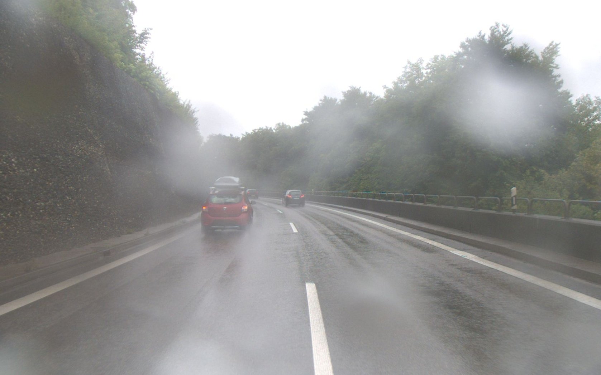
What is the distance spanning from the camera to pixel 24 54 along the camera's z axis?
13.9 m

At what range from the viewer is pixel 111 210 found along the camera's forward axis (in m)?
17.2

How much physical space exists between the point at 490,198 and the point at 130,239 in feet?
71.8

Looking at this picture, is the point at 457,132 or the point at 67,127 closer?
the point at 67,127

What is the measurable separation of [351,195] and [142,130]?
49842 mm

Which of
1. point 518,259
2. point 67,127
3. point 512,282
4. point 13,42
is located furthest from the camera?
point 67,127

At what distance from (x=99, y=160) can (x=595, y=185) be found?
20318mm

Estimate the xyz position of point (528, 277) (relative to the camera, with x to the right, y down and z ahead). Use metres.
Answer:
(3.92, 1.49, 10.02)

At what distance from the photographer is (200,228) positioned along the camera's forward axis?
1856 centimetres

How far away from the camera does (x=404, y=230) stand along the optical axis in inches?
847

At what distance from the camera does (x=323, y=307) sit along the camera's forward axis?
7651mm

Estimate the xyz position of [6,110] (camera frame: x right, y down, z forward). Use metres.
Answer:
(-6.21, -1.55, 12.13)

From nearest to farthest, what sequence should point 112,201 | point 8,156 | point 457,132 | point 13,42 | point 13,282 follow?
1. point 13,282
2. point 8,156
3. point 13,42
4. point 112,201
5. point 457,132

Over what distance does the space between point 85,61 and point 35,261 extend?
35.1ft

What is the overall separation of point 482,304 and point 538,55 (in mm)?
38315

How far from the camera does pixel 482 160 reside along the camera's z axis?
110ft

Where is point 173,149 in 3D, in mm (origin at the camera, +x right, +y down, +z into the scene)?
(-7040, -2008, 31880)

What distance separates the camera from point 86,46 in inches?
773

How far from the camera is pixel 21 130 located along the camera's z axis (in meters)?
12.5

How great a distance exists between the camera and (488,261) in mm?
12562

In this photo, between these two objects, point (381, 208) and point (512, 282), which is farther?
point (381, 208)

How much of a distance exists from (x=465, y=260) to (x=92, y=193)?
10.0m

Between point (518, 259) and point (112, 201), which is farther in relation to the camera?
point (112, 201)
